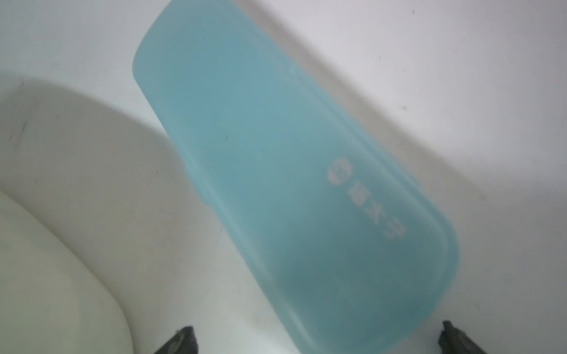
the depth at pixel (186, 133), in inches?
6.4 inches
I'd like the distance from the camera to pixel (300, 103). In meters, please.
0.133 meters
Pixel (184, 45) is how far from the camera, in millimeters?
185 millimeters
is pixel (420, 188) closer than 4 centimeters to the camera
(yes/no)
No
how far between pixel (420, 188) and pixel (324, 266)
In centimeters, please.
5.1 centimeters
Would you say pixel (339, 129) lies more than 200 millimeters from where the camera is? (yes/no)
No
